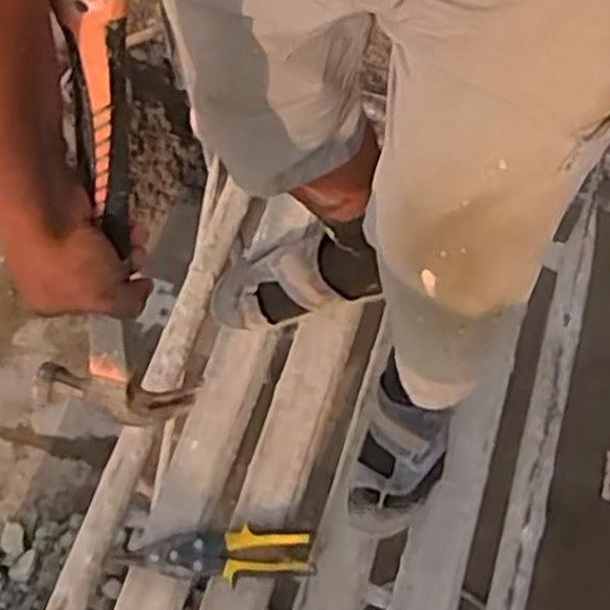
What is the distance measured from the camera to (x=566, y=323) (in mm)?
1062

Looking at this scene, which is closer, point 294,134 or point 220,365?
point 294,134

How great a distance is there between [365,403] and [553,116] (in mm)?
638

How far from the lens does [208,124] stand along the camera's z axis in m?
0.71

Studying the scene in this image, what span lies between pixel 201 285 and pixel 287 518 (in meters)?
0.33

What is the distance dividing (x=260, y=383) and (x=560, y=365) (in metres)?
0.38

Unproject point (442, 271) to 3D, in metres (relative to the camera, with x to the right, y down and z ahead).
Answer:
(0.091, -0.023, 0.543)

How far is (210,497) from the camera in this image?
1.03 meters

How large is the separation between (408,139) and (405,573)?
611 millimetres

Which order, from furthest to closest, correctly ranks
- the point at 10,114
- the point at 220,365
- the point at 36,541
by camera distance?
the point at 36,541 → the point at 220,365 → the point at 10,114

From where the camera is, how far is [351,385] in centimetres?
106.4

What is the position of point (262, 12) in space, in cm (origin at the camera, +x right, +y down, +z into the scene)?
(-2.9, -20.3, 55.7)

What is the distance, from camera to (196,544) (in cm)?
98.9

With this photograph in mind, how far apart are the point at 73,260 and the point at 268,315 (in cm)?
60.8

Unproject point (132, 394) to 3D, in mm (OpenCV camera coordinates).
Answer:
(-122, 62, 606)

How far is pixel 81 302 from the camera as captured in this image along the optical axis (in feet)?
1.62

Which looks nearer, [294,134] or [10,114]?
[10,114]

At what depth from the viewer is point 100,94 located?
443 mm

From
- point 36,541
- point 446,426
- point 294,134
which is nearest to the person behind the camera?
point 294,134

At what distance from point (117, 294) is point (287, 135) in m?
0.26

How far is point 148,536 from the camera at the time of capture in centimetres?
103.2

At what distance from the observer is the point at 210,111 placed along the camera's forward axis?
699 mm

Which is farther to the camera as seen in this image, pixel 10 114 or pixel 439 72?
pixel 439 72
